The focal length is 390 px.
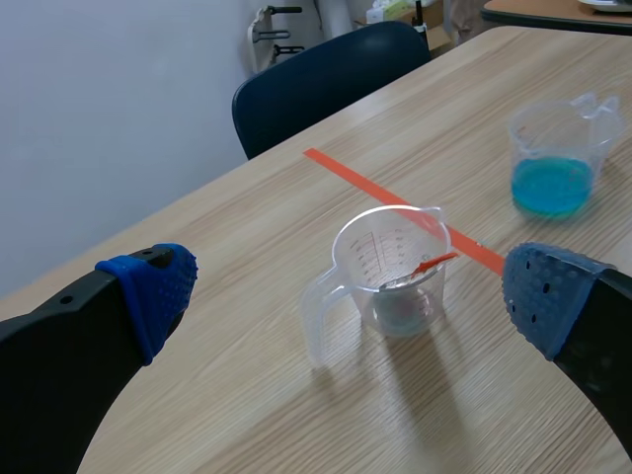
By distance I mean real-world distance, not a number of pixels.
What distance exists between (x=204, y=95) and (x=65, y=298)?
1.328 m

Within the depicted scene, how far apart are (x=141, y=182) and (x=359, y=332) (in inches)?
33.19

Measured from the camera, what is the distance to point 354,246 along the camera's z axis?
1.159 feet

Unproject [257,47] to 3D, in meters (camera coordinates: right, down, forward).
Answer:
(-0.354, -1.130, 2.208)

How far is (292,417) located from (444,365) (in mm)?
135

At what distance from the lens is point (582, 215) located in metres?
0.395

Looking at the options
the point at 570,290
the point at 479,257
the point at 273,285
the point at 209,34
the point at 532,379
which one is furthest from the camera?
the point at 209,34

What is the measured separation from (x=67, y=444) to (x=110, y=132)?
0.990 metres

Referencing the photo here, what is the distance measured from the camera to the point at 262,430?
12.75 inches

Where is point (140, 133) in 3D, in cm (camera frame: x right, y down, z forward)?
(-46.2, -28.8, 99.8)

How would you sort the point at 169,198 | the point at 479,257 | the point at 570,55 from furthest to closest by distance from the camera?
the point at 169,198, the point at 570,55, the point at 479,257

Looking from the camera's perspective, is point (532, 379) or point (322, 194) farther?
point (322, 194)

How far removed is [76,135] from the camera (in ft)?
2.704

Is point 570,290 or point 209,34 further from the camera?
point 209,34

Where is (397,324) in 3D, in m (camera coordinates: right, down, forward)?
(0.067, 0.068, 0.331)

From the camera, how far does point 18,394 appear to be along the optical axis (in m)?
0.067

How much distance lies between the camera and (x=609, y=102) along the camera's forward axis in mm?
377

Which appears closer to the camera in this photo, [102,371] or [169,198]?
[102,371]

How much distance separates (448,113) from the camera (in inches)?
23.97

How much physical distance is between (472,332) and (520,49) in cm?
61.5

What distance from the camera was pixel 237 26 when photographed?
2052 mm

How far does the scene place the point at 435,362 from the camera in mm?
326

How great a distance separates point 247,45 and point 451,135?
6.369 ft
